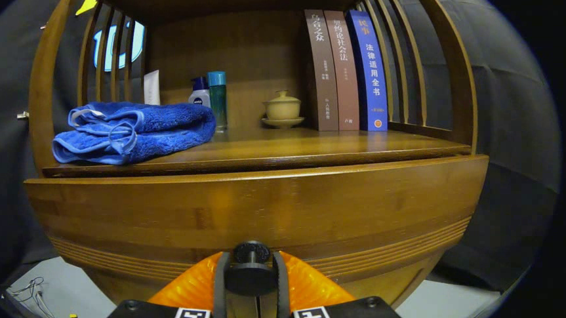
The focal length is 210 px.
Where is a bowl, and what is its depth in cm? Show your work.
Pixel: (284, 105)
Opposite edges: (264, 104), (300, 104)
Span in the image = 300 - 264 = 36 px
Real span ≈ 7.1 cm
Depth = focal length · real span / span in the image = 210 · 7.1 / 36 = 41.4 cm
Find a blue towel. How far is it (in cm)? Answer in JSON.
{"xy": [124, 133], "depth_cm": 18.5}
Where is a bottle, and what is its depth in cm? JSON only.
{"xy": [214, 76], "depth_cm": 41.0}
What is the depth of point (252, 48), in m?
0.454
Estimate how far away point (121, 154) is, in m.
0.170
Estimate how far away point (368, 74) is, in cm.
28.8
